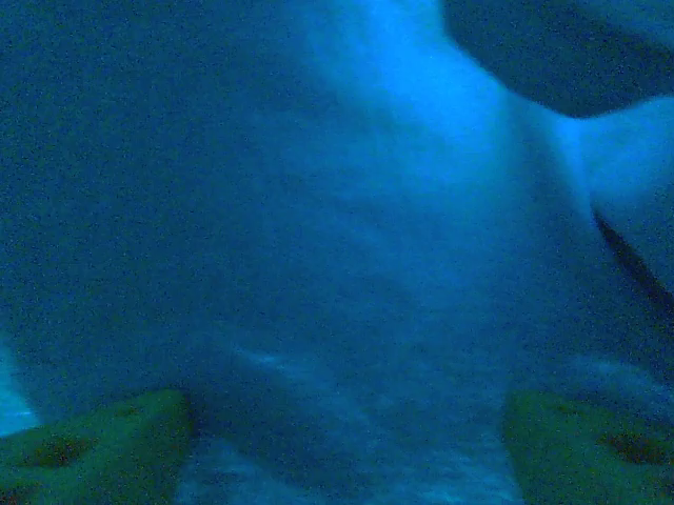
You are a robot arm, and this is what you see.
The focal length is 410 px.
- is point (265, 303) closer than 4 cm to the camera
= No
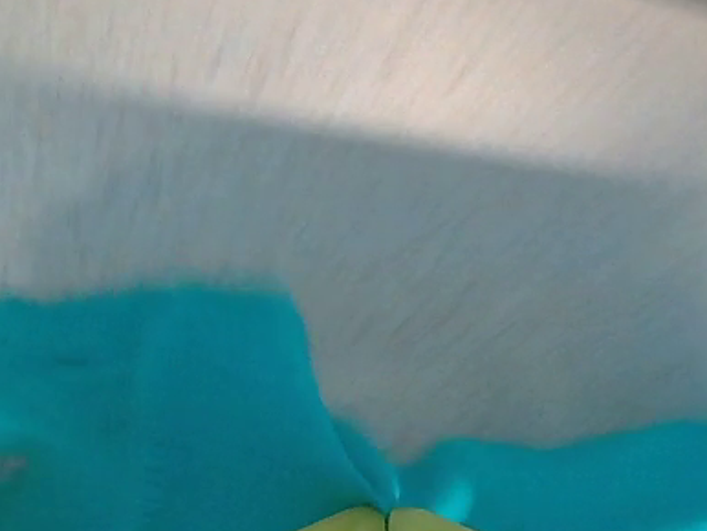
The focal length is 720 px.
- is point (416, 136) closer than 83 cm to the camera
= Yes
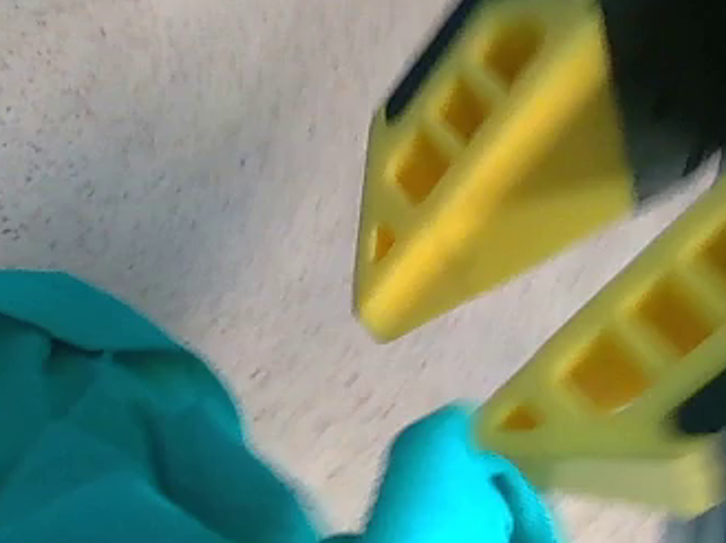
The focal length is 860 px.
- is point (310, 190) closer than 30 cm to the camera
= No
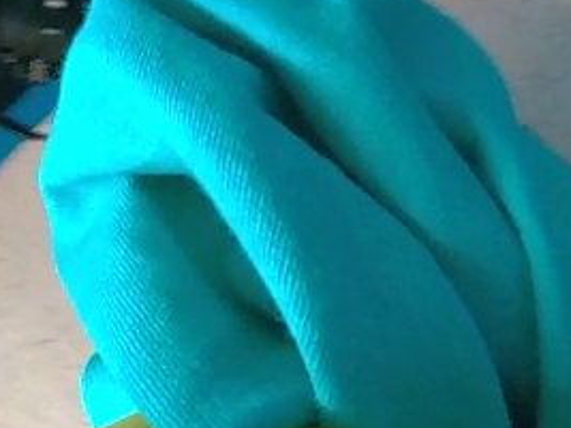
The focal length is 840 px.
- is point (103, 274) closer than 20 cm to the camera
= Yes
